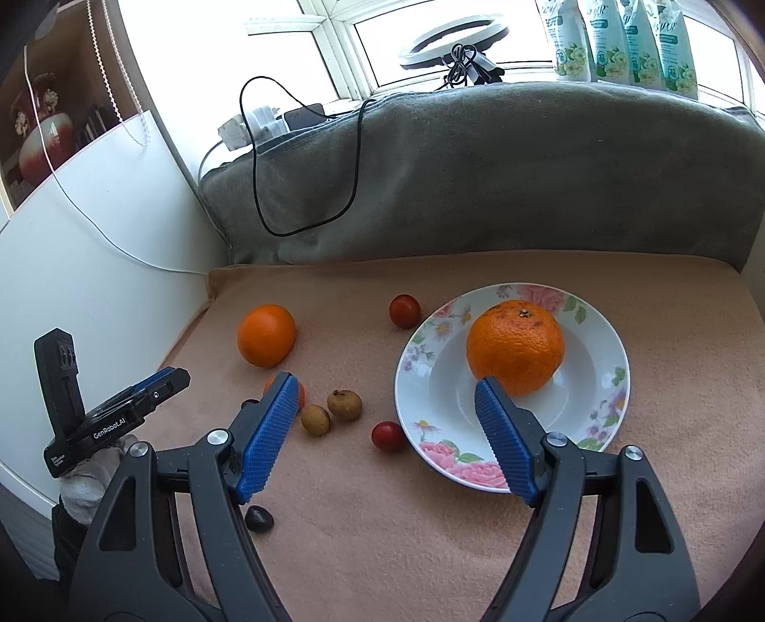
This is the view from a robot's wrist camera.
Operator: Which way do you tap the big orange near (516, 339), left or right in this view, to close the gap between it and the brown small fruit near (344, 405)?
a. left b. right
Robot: a. left
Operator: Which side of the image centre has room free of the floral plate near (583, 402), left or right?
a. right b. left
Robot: b. left
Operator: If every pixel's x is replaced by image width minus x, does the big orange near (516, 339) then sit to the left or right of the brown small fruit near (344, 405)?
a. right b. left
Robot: b. left
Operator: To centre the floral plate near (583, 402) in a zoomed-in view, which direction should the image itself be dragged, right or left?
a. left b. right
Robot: a. left
